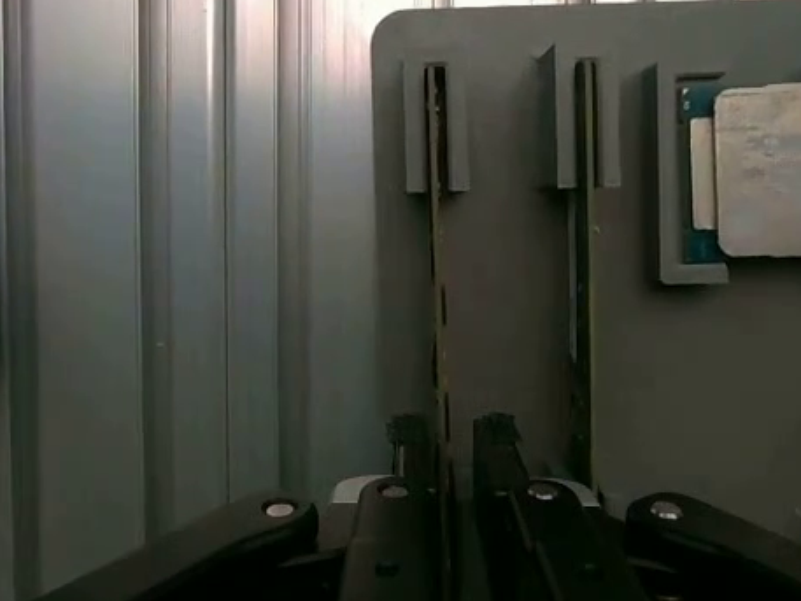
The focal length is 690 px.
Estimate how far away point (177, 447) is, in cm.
19.9
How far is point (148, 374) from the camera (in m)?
0.20
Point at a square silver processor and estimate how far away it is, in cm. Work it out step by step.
Position in the image: (798, 158)
Edges: (796, 85), (800, 255)
Span in pixels = √((800 - 796)² + (255 - 85)²) = 170 px
Actual span ≈ 4.3 cm
Distance from the camera = focal length × actual span / span in pixels = 690 × 4.3 / 170 = 17.5 cm
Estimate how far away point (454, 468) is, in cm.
18.7
